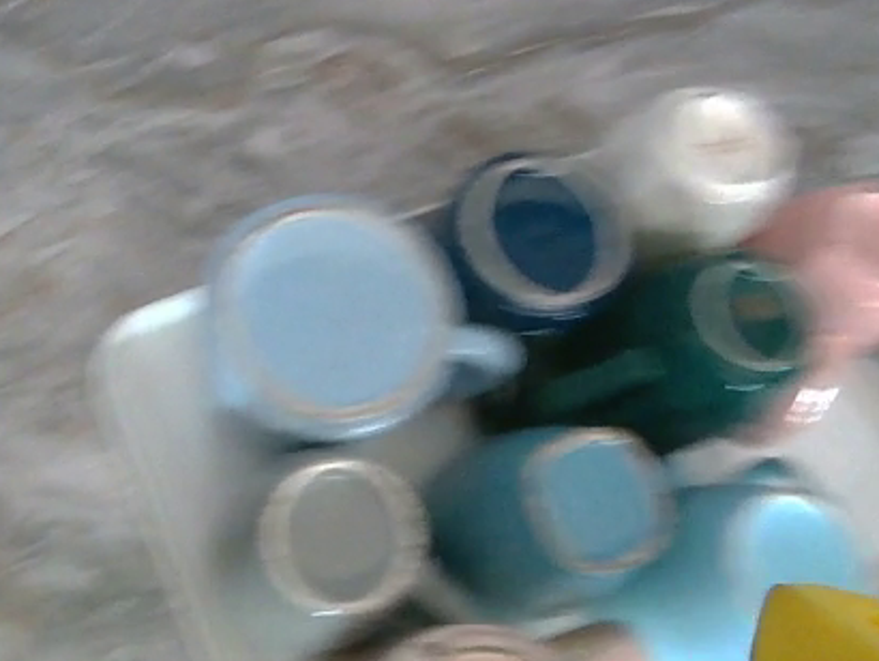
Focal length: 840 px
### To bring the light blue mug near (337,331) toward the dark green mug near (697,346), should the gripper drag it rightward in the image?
yes

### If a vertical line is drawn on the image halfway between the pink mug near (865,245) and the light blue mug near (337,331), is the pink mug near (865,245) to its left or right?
right

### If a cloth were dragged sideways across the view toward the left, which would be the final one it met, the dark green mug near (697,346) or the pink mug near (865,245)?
the dark green mug

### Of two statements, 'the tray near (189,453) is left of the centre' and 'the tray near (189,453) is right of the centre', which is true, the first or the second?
the first

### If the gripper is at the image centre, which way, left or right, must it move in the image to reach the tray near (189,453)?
left

